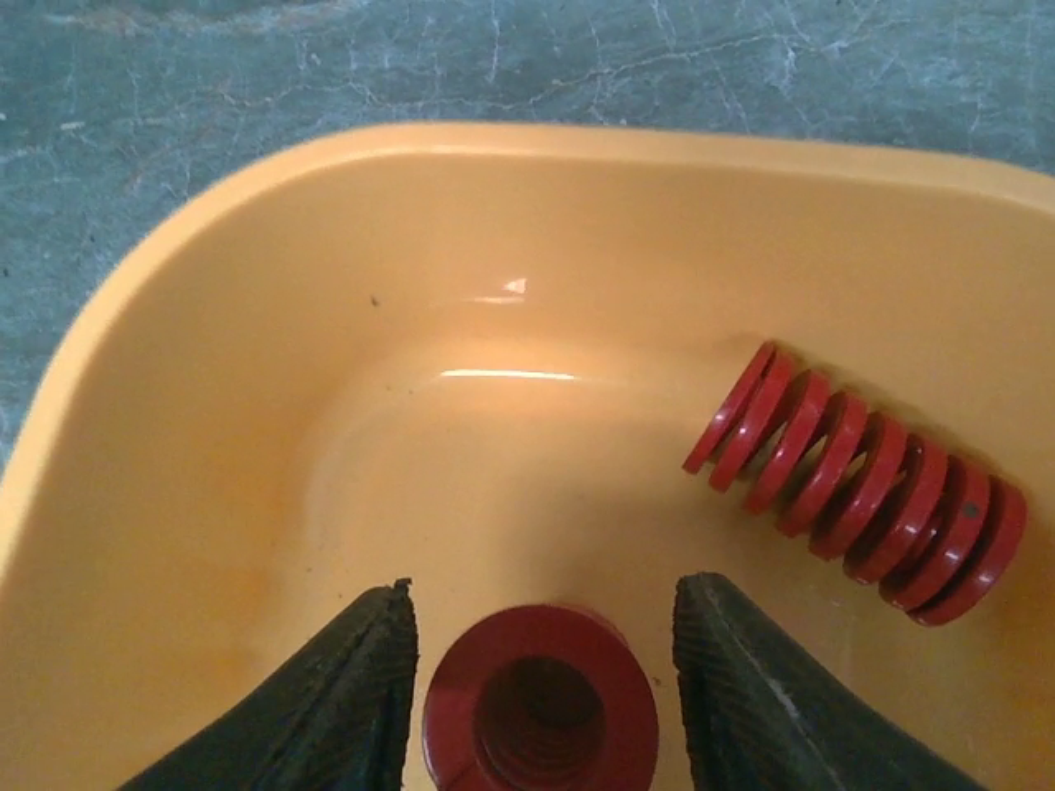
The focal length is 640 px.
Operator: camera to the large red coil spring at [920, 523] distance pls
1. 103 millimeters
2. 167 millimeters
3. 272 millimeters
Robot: 1.
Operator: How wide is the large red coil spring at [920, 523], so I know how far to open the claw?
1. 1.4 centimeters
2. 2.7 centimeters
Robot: 2.
